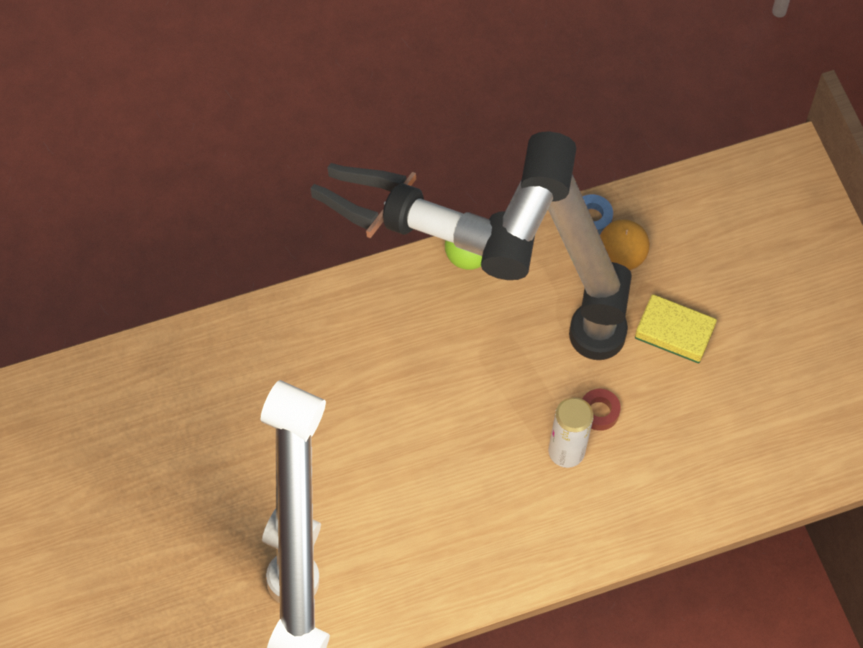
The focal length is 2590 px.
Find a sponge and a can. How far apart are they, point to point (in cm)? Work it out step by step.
Sponge: pixel (675, 328), depth ≈ 379.2 cm
Can: pixel (570, 432), depth ≈ 360.3 cm
Difference across the image ≈ 21.8 cm
Depth difference = 379.2 - 360.3 = 18.9 cm
Distance = √(difference across the image² + depth difference²) = √(21.8² + 18.9²) = 28.9 cm
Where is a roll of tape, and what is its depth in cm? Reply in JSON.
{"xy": [610, 402], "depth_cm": 374.7}
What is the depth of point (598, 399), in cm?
375.6
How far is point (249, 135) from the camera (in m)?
4.949
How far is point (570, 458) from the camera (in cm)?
368.3
